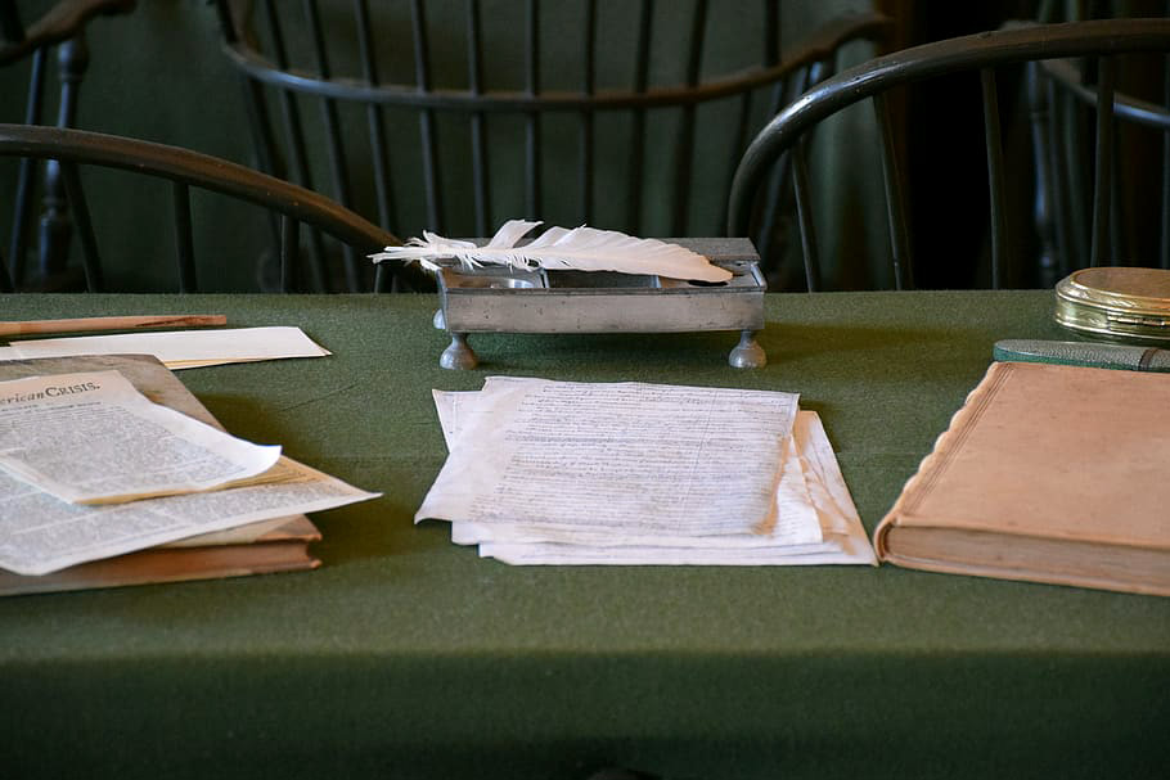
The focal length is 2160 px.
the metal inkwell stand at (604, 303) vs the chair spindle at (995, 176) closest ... metal inkwell stand
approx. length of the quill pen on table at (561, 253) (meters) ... 0.25
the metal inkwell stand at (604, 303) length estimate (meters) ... 0.22
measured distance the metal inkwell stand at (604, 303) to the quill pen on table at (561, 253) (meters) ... 0.07
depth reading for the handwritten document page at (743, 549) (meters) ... 1.19
